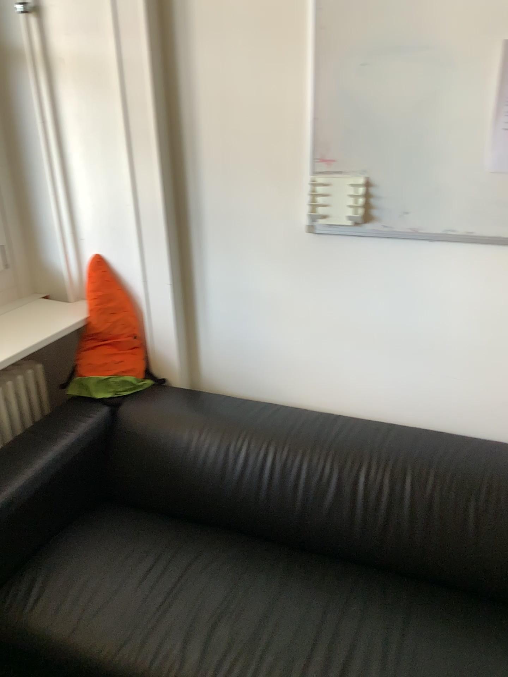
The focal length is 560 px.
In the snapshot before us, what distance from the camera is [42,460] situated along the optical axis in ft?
5.47

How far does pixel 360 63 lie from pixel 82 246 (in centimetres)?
113

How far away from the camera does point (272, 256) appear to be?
1759mm

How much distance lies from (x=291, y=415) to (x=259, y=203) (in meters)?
0.70

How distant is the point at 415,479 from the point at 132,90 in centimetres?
139

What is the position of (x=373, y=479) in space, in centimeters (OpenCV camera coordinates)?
(34, 42, 158)

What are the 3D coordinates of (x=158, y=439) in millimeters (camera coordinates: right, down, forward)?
(-303, 347, 1803)

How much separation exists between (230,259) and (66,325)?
2.02ft

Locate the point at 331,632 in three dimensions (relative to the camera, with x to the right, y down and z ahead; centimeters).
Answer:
(18, 71, 133)

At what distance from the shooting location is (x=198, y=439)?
1.76 metres

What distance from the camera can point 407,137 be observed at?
1454 mm

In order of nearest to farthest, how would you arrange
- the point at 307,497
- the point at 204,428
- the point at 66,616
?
the point at 66,616, the point at 307,497, the point at 204,428

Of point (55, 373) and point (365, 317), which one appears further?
point (55, 373)

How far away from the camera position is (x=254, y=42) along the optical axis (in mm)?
1544

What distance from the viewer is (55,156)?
1930mm

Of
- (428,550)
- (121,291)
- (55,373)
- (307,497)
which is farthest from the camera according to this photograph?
(55,373)

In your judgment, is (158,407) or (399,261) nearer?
(399,261)

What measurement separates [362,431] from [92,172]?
1.24 m

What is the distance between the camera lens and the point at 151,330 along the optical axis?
2020 millimetres

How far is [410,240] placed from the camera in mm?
1562

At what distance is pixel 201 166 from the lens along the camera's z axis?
1.75 metres

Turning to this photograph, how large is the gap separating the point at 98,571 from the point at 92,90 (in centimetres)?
144

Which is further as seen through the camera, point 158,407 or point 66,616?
point 158,407
